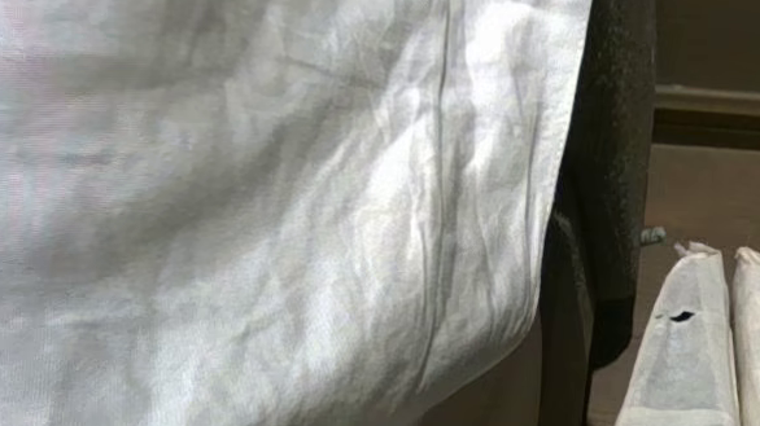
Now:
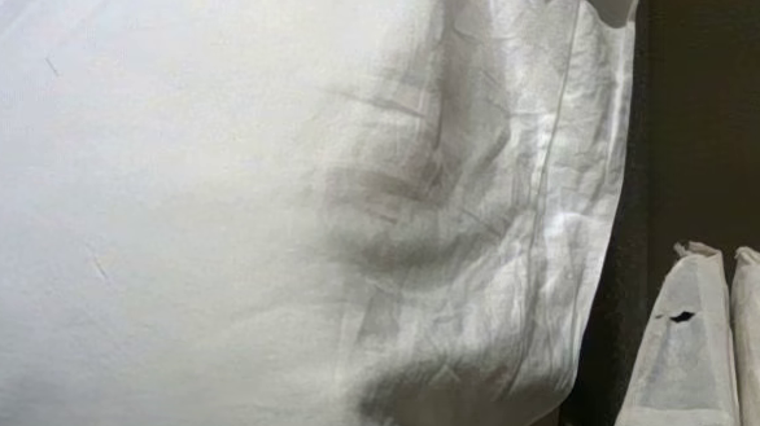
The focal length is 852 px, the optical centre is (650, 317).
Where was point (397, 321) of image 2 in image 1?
[147, 378]
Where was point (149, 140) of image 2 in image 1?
out of view
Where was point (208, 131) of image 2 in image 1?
out of view
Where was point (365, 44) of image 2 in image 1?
out of view
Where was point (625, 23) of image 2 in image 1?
out of view
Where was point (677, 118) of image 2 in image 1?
out of view
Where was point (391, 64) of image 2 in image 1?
out of view
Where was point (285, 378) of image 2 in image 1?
out of view
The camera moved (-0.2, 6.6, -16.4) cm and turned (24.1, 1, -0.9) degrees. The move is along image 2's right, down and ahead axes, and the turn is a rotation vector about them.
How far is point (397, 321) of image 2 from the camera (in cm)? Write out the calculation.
Match in image 1: (147, 378)
Lens distortion: small
Corrected for the turn = (147, 378) rotated by (-24.1, -1, 0.9) degrees = (55, 767)
Shift in y = 767 − 321 = 446 px
Pixels from centre = 767 − 317 = 450 px
Depth = (focal length × move down − pixels from centre × move ahead) / shift = (852 × 6.6 − 450 × (-16.4)) / 446 = (5623.2 − (-7380)) / 446 = 13003.2 / 446 = 29.2 cm
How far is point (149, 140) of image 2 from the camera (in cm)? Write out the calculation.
Match in image 1: out of view, so can't triangulate
Estimated depth ≈ 27.4 cm
